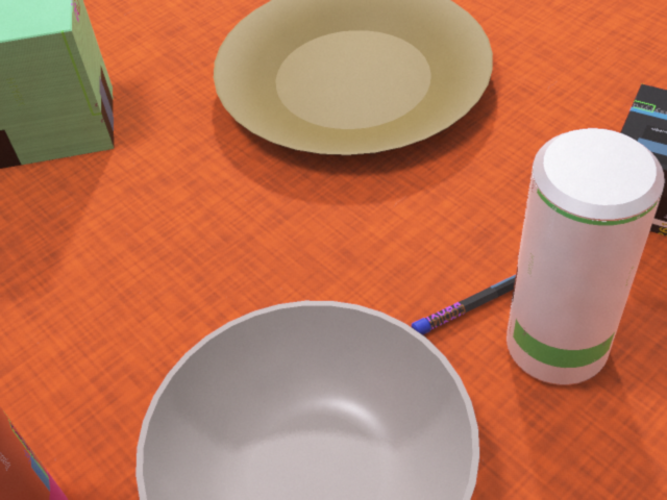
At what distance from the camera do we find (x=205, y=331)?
1.554ft

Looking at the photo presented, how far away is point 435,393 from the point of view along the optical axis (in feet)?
1.334

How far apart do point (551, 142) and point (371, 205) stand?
18.0 centimetres

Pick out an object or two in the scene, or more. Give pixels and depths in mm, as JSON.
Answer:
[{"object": "can", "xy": [579, 251], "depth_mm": 353}, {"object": "plate", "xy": [352, 72], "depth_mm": 607}, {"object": "pencil", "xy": [464, 306], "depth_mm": 464}]

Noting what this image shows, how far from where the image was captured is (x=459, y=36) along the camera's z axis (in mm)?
608

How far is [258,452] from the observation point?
41.9 cm

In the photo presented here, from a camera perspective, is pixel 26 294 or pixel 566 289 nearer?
pixel 566 289

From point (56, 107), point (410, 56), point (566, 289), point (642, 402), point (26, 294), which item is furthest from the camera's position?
point (410, 56)

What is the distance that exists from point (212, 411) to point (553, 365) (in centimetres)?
17.1

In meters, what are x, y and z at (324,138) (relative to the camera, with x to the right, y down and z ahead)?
(-0.006, -0.073, 0.553)

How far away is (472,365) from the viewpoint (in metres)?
0.448

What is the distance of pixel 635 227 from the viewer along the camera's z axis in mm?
344

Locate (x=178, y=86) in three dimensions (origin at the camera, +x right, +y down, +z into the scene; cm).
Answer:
(-11.3, -11.9, 61.6)

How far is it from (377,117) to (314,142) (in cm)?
5.5

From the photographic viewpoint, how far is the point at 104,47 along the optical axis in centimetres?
65.4

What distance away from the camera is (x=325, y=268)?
1.632 ft

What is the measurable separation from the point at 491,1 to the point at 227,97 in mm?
230

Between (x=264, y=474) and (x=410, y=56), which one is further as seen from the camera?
(x=410, y=56)
